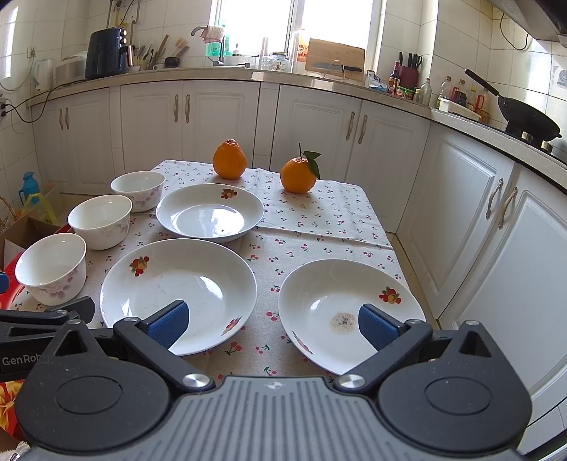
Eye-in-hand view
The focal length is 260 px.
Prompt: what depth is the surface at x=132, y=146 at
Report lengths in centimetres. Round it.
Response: The surface at x=132, y=146 sits about 122 centimetres away.

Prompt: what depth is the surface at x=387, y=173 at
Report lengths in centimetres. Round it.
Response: The surface at x=387, y=173 sits about 122 centimetres away.

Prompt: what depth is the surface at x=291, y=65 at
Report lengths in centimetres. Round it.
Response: The surface at x=291, y=65 sits about 132 centimetres away.

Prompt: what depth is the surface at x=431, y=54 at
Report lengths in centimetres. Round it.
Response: The surface at x=431, y=54 sits about 101 centimetres away.

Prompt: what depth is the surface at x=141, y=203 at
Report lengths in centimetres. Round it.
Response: The surface at x=141, y=203 sits about 42 centimetres away.

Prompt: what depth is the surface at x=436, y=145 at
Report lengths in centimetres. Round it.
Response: The surface at x=436, y=145 sits about 100 centimetres away.

